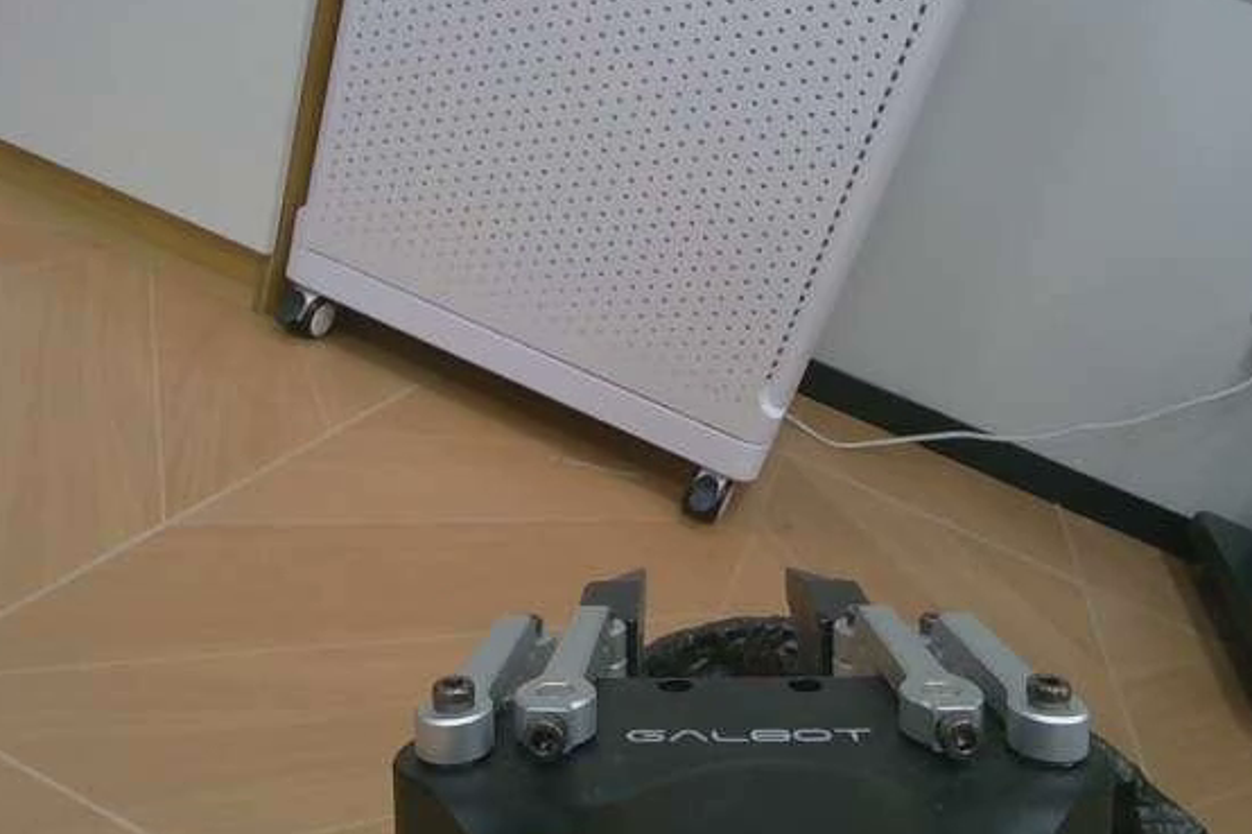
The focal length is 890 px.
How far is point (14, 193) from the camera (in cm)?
103.1
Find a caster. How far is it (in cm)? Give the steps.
Location: (306, 315)
Edges: (280, 304), (332, 325)
Size in pixels = sqrt((332 - 280)**2 + (325 - 304)**2) = 56 px
True size ~ 5.8 cm
Distance from the camera = focal length * true size / size in pixels = 890 * 5.8 / 56 = 92.2 cm
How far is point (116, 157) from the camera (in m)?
0.968
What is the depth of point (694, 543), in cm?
87.8
